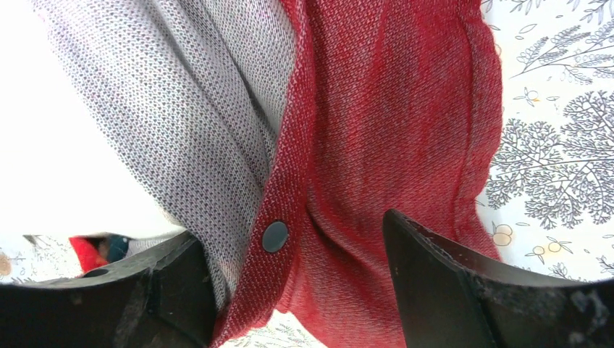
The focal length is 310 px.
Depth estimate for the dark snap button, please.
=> The depth is 115 mm.
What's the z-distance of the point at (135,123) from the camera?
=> That's 101 mm.
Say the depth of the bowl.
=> I don't see any bowl in this image.
